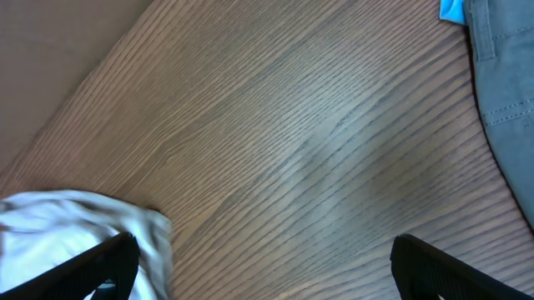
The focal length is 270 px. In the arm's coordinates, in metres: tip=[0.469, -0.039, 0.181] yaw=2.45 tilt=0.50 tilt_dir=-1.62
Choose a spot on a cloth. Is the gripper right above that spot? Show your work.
Cloth: at (56, 223)
Spot straight below the gripper: (323, 178)
Error right in the image ≈ -0.372 m
Error up in the image ≈ -0.085 m
Image right, in the arm's axes = (cos(yaw), sin(yaw)) = (cos(2.45), sin(2.45)) = (-0.770, 0.638)
Image up, in the arm's axes = (-sin(yaw), cos(yaw)) = (-0.638, -0.770)
Move = error right * image right + error up * image up = -0.372 * (-0.770, 0.638) + (-0.085) * (-0.638, -0.770) = (0.341, -0.172) m
Goal = tip + move = (0.469, -0.039) + (0.341, -0.172) = (0.810, -0.211) m
Distance to move = sqrt(0.341^2 + (-0.172)^2) = 0.382 m
Lined up (within 0.02 m)? 0.382 >= 0.02, so no
